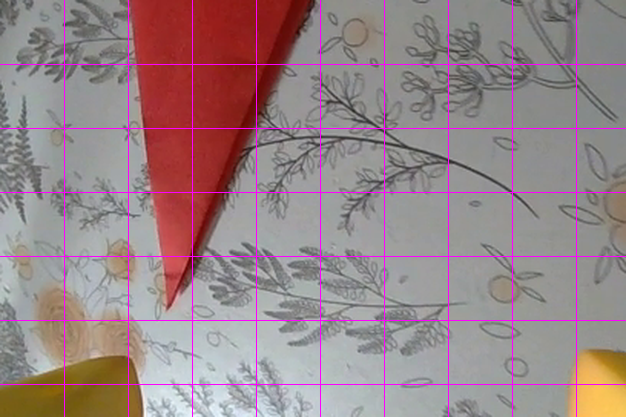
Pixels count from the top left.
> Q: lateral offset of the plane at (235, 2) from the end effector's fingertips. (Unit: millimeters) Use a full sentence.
The arm's lateral step to align the jaws with the plane at (235, 2) is 39 millimetres left.
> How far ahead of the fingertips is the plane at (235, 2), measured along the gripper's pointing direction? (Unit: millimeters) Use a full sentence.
Looking down the gripper's axis, the fingertips are behind the plane at (235, 2) by 141 millimetres.
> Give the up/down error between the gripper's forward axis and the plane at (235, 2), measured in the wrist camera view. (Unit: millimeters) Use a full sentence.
Aligning the fingers with the plane at (235, 2), as seen in the wrist camera, takes a vertical move of 32 millimetres up.
